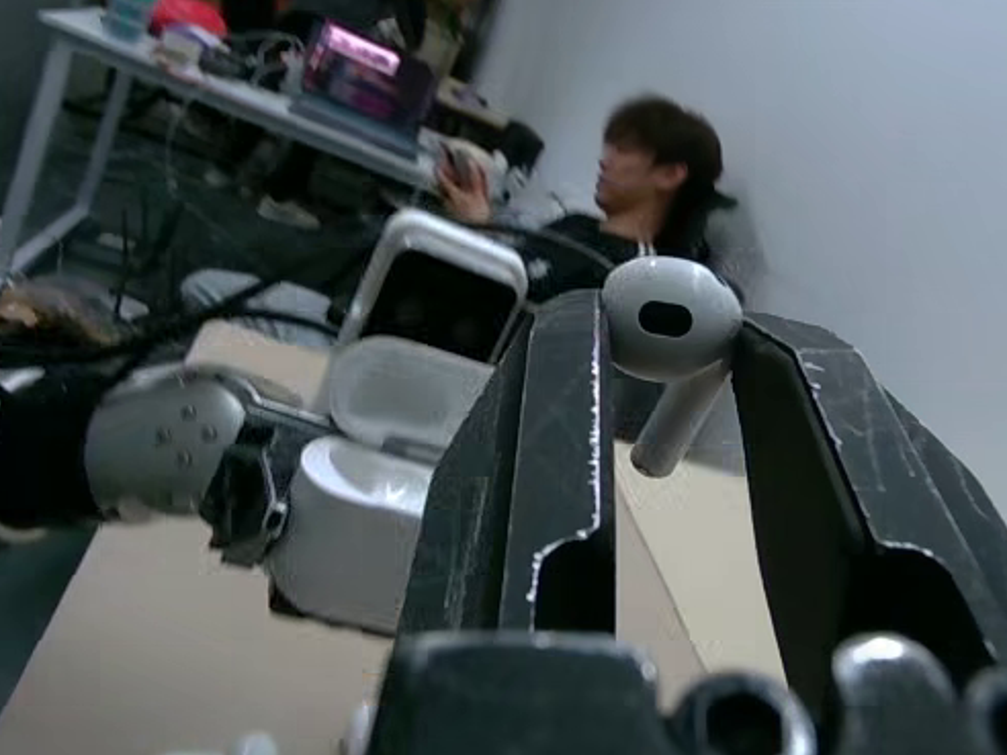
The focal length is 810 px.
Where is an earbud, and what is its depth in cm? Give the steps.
Position in the image: (672, 312)
Edges: (625, 371), (730, 354)
Size in the image = sqrt((730 - 625)**2 + (371 - 354)**2) = 106 px
Real size ~ 1.4 cm
Depth = focal length * real size / size in the image = 810 * 1.4 / 106 = 10.7 cm
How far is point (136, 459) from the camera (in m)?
0.288
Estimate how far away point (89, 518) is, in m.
0.300
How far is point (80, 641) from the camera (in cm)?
35.5
